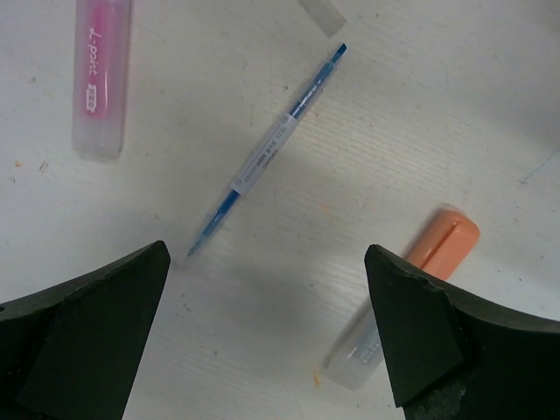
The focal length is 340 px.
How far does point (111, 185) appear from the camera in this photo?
0.616 feet

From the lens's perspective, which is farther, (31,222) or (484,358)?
(31,222)

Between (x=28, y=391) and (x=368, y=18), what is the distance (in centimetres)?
19.7

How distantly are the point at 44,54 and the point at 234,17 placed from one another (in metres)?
0.100

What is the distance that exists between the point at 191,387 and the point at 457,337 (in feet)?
0.603

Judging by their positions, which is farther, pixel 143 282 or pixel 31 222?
pixel 31 222

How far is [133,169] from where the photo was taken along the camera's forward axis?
0.186 m

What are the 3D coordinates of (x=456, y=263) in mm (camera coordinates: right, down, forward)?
(94, 26, 181)

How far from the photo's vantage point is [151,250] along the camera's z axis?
135 mm

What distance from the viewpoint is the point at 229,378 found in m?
0.211

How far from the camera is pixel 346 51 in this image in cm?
17.7

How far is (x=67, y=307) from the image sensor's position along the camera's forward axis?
0.081 meters

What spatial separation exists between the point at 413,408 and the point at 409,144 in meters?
0.132

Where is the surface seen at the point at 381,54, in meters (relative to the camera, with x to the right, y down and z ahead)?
(0.053, -0.083, 0.177)

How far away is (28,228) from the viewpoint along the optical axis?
0.629 feet

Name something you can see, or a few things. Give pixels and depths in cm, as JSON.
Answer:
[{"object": "orange-capped marker", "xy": [450, 241], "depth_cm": 17.9}, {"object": "thin blue pen", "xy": [271, 149], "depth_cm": 18.3}]

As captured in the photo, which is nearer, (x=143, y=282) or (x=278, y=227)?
(x=143, y=282)

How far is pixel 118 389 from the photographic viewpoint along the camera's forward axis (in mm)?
107
